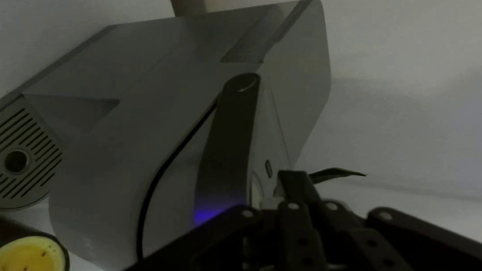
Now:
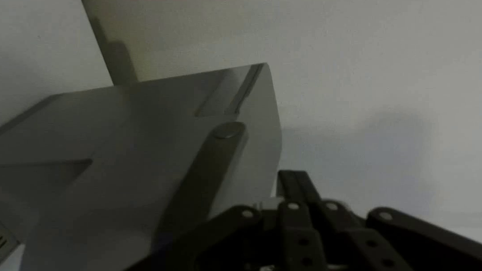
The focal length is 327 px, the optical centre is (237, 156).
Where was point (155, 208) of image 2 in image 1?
[150, 158]
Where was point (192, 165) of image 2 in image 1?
[197, 117]
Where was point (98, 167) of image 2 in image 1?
[121, 108]
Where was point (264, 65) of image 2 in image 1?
[313, 2]
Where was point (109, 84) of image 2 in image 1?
[170, 15]
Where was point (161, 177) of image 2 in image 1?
[166, 126]
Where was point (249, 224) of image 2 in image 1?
on the gripper
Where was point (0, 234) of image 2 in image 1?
[63, 154]
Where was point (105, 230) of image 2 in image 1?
[107, 171]
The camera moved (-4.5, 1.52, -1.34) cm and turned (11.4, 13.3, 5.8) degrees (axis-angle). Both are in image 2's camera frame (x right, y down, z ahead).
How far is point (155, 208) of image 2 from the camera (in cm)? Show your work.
Match in image 1: (150, 158)
Lens distortion: small
With the camera's turn undone = (150, 158) rotated by (-11.4, -13.3, -5.8) degrees = (62, 242)
Disparity in x = 62 − 155 = -93 px
Pixels from centre = 62 − 237 = -175 px
Depth = (focal length × move right − pixels from centre × move ahead) ÷ disparity = (327 × (-4.5) − (-175) × (-1.34)) ÷ (-93) = (-1471.5 − 234.5) ÷ (-93) = -1706 ÷ (-93) = 18.3 cm
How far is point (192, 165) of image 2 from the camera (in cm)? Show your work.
Match in image 1: (197, 117)
Lens distortion: small
With the camera's turn undone = (197, 117) rotated by (-11.4, -13.3, -5.8) degrees = (116, 191)
Disparity in x = 116 − 192 = -76 px
Pixels from centre = 116 − 237 = -121 px
Depth = (focal length × move right − pixels from centre × move ahead) ÷ disparity = (327 × (-4.5) − (-121) × (-1.34)) ÷ (-76) = (-1471.5 − 162.14) ÷ (-76) = -1633.64 ÷ (-76) = 21.5 cm
